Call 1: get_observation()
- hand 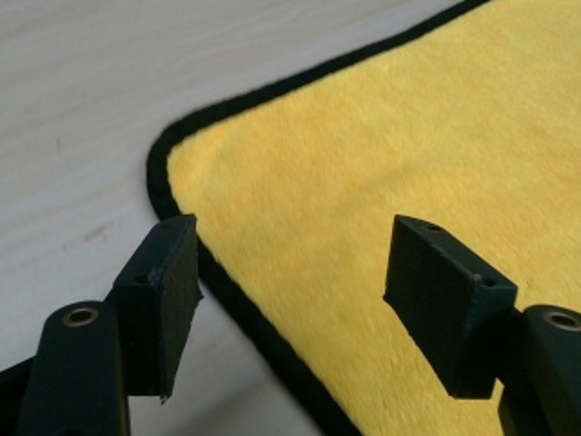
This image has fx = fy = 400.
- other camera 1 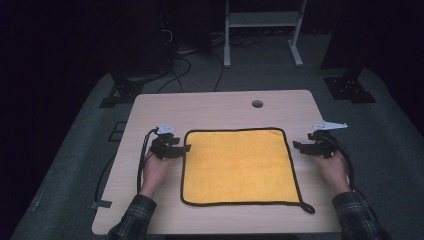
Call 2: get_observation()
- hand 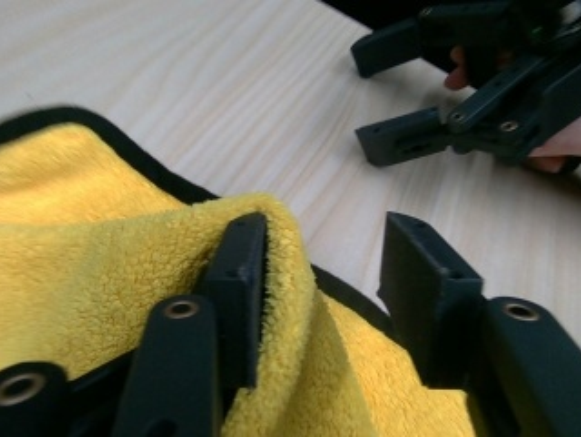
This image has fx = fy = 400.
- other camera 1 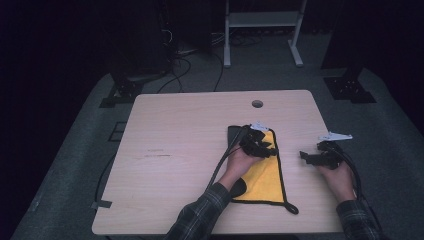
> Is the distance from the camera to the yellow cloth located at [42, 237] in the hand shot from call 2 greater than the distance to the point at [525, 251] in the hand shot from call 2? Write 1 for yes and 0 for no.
0
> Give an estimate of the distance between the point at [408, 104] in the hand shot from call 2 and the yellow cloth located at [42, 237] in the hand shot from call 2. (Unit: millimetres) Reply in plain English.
Around 223 mm.
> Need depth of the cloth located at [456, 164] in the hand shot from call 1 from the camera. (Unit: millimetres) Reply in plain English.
Looks like 210 mm.
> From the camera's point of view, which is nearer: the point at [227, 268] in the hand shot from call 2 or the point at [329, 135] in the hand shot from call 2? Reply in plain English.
The point at [227, 268] in the hand shot from call 2 is the nearer one.
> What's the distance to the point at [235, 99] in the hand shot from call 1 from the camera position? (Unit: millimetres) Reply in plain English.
The point at [235, 99] in the hand shot from call 1 sits about 210 mm away.
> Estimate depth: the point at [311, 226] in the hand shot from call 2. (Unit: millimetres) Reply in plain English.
It's about 179 mm away.
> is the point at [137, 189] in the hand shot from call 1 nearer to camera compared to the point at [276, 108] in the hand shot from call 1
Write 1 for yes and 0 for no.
1
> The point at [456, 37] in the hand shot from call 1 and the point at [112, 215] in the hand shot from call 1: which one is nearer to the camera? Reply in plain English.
I'd say the point at [112, 215] in the hand shot from call 1.
